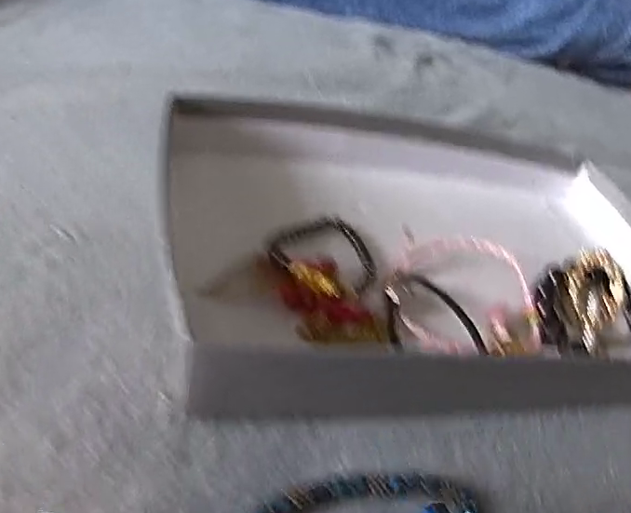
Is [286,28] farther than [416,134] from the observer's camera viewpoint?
Yes

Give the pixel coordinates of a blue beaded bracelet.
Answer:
[338,505]

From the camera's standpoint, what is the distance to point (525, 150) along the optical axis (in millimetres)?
372

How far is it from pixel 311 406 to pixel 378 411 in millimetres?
26

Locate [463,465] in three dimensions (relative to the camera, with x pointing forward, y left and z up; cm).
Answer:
(18.9, -5.4, -7.2)

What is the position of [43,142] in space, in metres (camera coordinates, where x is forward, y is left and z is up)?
(0.308, 0.156, 0.073)

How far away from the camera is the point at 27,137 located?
309 mm

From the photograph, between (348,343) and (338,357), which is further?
(348,343)

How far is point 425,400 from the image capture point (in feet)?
0.642

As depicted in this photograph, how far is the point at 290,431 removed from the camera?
184 mm

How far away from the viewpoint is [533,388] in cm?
20.5

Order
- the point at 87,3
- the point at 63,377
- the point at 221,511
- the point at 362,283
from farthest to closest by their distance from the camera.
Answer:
1. the point at 87,3
2. the point at 362,283
3. the point at 63,377
4. the point at 221,511

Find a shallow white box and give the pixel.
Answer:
(431,393)

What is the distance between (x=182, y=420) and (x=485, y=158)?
271mm

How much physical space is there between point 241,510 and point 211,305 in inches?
3.45

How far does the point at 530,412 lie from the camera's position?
0.218 metres

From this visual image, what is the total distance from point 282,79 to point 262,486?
0.382 meters

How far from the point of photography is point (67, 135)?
0.319 meters

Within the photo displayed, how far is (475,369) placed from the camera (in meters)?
0.187
